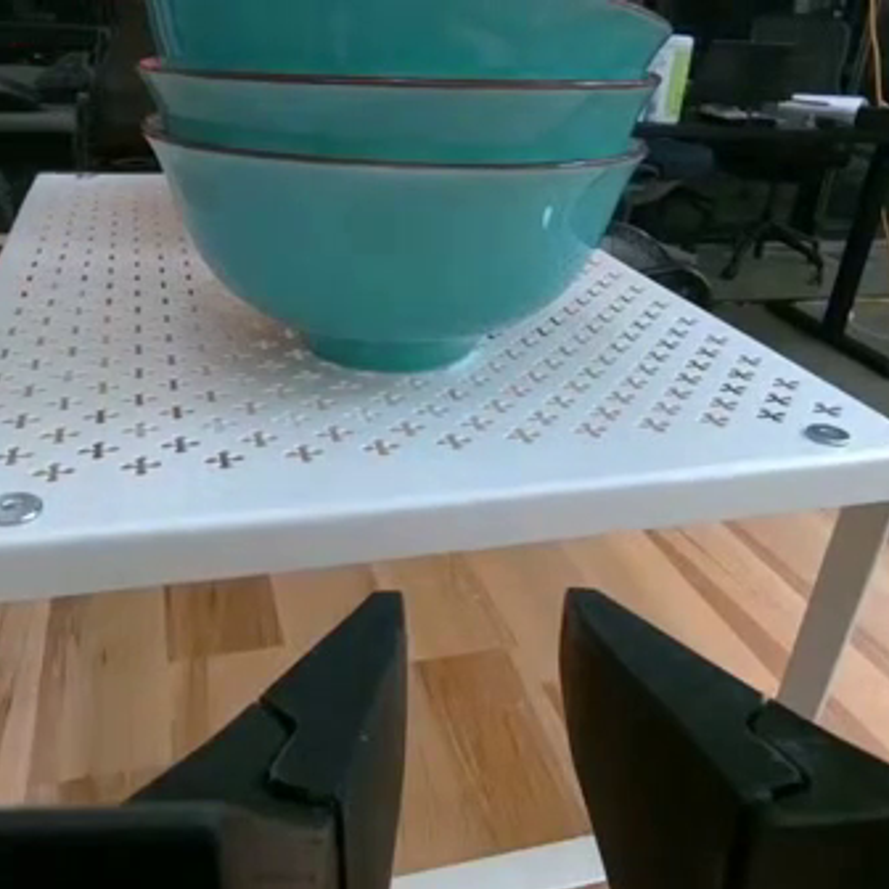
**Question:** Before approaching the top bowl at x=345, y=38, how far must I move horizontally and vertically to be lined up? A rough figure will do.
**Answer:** Left by 2 cm, up by 8 cm

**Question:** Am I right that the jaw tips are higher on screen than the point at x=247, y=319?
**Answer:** No

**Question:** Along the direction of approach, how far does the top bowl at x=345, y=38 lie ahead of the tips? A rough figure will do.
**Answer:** Approximately 7 cm

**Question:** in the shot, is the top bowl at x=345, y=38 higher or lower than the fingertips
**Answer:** Higher

